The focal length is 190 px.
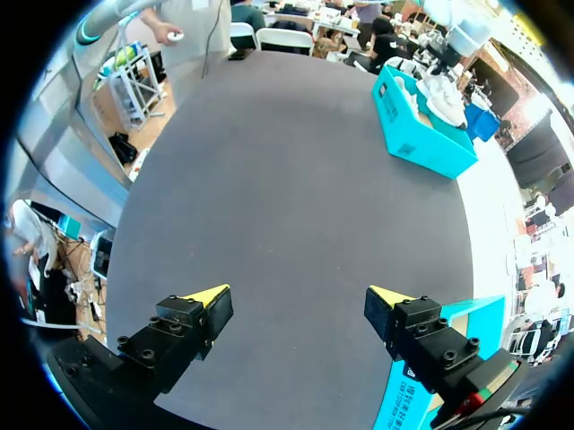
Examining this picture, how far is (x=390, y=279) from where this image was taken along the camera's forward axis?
34.3 centimetres

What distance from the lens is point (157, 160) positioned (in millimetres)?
352

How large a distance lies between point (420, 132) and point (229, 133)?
474 millimetres

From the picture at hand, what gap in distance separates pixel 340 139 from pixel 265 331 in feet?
1.529

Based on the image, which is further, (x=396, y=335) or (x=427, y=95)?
(x=427, y=95)

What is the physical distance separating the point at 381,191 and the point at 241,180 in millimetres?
315

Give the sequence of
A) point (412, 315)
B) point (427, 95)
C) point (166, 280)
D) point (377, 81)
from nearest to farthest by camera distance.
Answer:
point (412, 315) → point (166, 280) → point (427, 95) → point (377, 81)

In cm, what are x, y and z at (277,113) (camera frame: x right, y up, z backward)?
(-6.0, 29.1, -45.2)

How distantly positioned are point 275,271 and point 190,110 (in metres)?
0.511

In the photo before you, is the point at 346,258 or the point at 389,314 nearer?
the point at 389,314

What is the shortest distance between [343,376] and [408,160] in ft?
1.876

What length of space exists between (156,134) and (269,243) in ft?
5.774

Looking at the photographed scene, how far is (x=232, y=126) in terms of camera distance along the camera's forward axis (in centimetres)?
41.5

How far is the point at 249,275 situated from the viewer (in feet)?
1.012

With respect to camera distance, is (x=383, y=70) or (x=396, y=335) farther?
(x=383, y=70)

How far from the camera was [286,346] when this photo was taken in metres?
0.275

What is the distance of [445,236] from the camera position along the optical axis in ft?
1.336

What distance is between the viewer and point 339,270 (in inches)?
13.21

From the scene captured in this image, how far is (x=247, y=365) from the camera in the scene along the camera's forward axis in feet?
0.822

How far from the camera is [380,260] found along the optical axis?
355 mm

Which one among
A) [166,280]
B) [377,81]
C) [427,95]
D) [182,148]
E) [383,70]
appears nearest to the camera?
[166,280]

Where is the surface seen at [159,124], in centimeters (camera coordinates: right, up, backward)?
(-136.8, 94.1, -128.0)

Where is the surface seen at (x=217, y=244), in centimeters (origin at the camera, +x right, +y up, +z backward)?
(-14.8, -4.3, -31.7)
